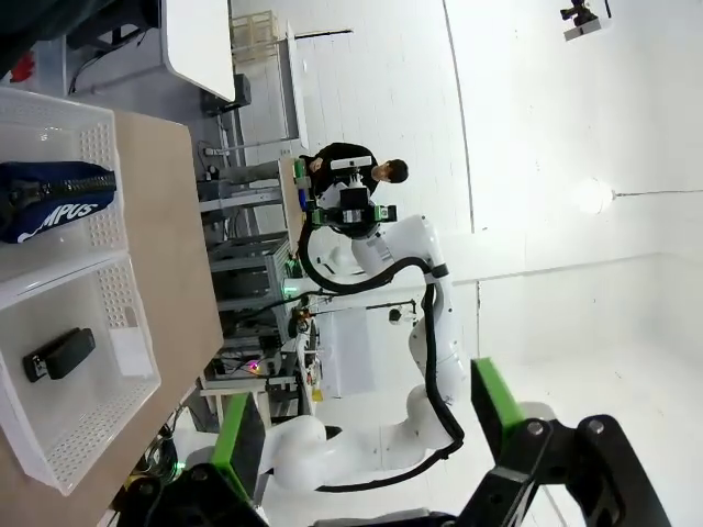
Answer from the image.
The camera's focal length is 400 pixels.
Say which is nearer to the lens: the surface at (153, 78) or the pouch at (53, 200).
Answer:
The pouch at (53, 200)
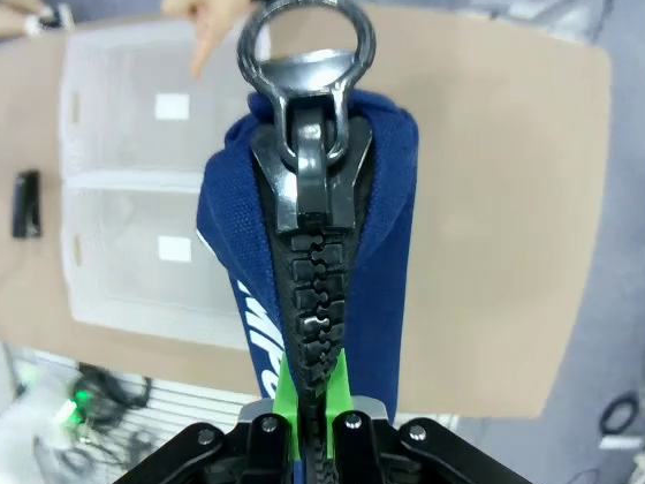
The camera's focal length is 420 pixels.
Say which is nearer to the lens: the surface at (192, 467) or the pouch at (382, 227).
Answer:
The surface at (192, 467)
